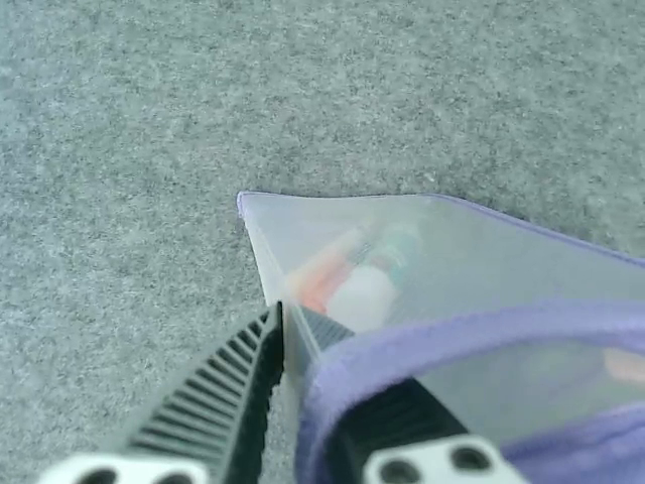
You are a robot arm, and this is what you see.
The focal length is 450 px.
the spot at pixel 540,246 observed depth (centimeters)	28.2
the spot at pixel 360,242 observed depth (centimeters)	28.7
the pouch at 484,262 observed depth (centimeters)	27.4
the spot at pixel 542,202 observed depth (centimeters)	29.8
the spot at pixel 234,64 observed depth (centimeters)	31.7
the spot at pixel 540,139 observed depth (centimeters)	30.9
